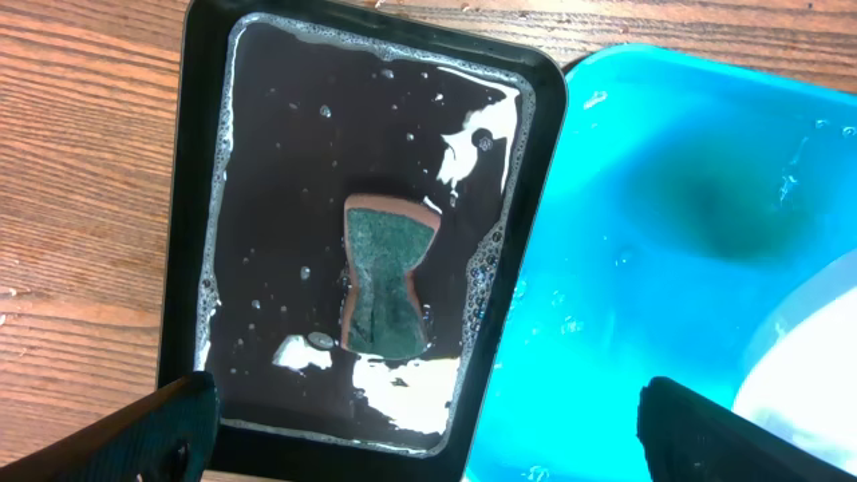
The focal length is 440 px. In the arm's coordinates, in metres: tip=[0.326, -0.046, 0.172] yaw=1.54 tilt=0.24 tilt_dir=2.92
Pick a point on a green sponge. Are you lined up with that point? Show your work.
Green sponge: at (391, 225)
Spot straight below the gripper: (416, 243)
Offset right in the image ≈ -0.013 m
Offset up in the image ≈ 0.011 m
Image right, in the arm's axes = (cos(yaw), sin(yaw)) = (cos(1.54), sin(1.54)) = (0.031, 1.000)
Image up, in the arm's axes = (-sin(yaw), cos(yaw)) = (-1.000, 0.031)
Move = offset right × image right + offset up × image up = -0.013 × (0.031, 1.000) + 0.011 × (-1.000, 0.031) = (-0.011, -0.013) m
Target = tip + move = (0.326, -0.046) + (-0.011, -0.013) = (0.315, -0.059) m
Length of the move = √((-0.011)² + (-0.013)²) = 0.017 m
Lined up (within 0.02 m)? 0.017 < 0.02, so yes
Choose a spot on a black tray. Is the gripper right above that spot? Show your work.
Black tray: at (251, 453)
Spot straight below the gripper: (416, 243)
Offset right in the image ≈ -0.106 m
Offset up in the image ≈ -0.140 m
Image right, in the arm's axes = (cos(yaw), sin(yaw)) = (cos(1.54), sin(1.54)) = (0.031, 1.000)
Image up, in the arm's axes = (-sin(yaw), cos(yaw)) = (-1.000, 0.031)
Move = offset right × image right + offset up × image up = -0.106 × (0.031, 1.000) + (-0.140) × (-1.000, 0.031) = (0.137, -0.110) m
Target = tip + move = (0.326, -0.046) + (0.137, -0.110) = (0.463, -0.156) m
Length of the move = √(0.137² + (-0.110)²) = 0.176 m
Lined up (within 0.02 m)? 0.176 ≥ 0.02, so no
